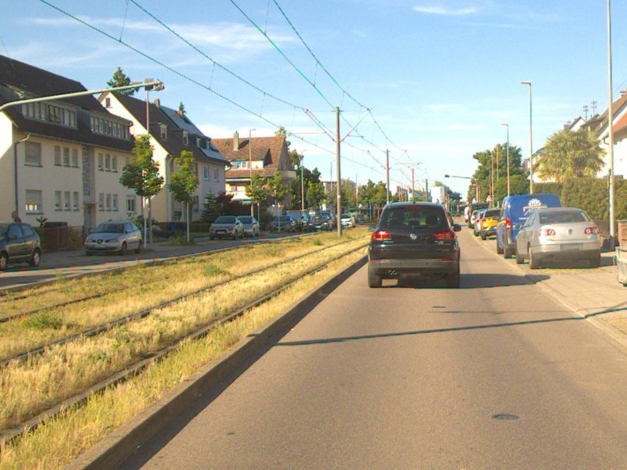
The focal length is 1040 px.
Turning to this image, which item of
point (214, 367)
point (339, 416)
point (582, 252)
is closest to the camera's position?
point (339, 416)

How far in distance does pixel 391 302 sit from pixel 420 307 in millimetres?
1012

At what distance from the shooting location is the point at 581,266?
25.8 meters

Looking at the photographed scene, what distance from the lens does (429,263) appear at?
19.7 metres

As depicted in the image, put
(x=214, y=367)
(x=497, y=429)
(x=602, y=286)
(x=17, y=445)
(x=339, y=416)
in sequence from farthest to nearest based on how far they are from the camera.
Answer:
1. (x=602, y=286)
2. (x=214, y=367)
3. (x=339, y=416)
4. (x=497, y=429)
5. (x=17, y=445)

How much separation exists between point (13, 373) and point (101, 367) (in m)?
0.78

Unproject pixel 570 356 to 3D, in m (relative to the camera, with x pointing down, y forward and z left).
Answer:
(1.23, 10.90, -2.73)

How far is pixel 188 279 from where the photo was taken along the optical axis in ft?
79.8

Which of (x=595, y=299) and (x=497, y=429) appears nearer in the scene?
(x=497, y=429)

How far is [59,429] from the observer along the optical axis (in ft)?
22.7

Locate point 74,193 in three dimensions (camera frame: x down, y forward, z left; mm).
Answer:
(-2550, 68109, 15051)

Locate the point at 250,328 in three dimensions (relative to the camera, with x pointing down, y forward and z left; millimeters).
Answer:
(1119, 13267, 770)

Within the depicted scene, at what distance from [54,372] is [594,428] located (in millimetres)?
5119

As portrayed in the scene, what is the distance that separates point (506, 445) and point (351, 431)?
1.14 meters

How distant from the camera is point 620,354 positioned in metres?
11.0

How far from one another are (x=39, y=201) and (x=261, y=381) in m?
55.6

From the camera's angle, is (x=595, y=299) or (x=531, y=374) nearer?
(x=531, y=374)

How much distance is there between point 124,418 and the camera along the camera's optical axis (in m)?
7.63

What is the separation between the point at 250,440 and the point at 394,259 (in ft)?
42.0

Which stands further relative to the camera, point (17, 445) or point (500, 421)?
point (500, 421)

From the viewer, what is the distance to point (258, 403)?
846 centimetres

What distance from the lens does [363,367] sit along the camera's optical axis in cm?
1028

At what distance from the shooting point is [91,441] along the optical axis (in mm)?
6796
